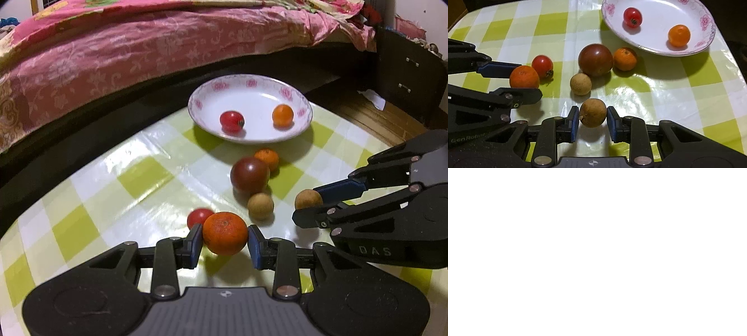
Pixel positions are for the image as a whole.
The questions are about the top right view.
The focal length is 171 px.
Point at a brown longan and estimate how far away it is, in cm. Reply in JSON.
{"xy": [592, 112], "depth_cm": 13.5}
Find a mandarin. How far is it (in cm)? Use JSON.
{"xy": [523, 77], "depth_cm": 15.9}
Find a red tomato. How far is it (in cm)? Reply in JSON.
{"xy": [541, 66], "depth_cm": 20.6}
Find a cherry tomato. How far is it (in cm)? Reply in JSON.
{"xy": [632, 17], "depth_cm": 23.6}
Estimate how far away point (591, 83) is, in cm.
19.4
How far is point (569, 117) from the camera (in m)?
0.112
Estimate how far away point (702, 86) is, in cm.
19.2
